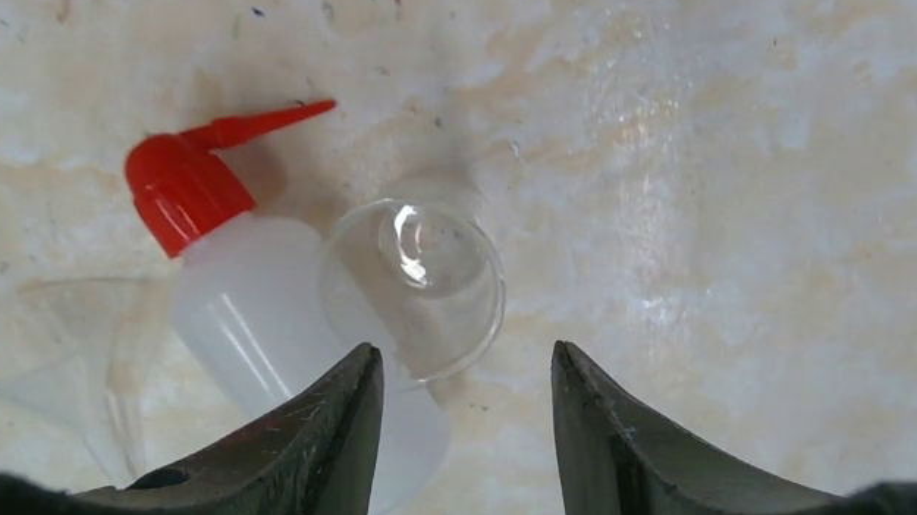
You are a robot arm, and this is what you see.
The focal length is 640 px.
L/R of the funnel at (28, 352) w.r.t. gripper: Left.
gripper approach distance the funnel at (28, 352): 6.5 cm.
